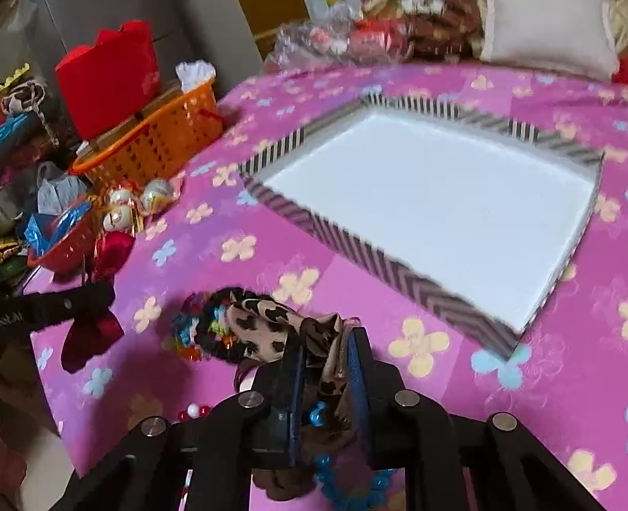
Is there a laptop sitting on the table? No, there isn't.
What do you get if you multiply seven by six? Forty-two.
How much distance separates the camera from point 493,28 (cm)? Answer in JSON. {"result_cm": 59.6}
What's the range from the camera to point 307,70 (cm)? Answer in JSON. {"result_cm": 75.7}
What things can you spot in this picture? A shallow tray, baskets, beads, patterned fabric, a cushion, a flowered tablecloth and gripper jaws.
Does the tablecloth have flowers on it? Yes, it is covered with a flower pattern.
How far off is the pink flowered cloth at 575,355 from whoever took this picture (cm)? Answer in JSON. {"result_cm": 13.7}
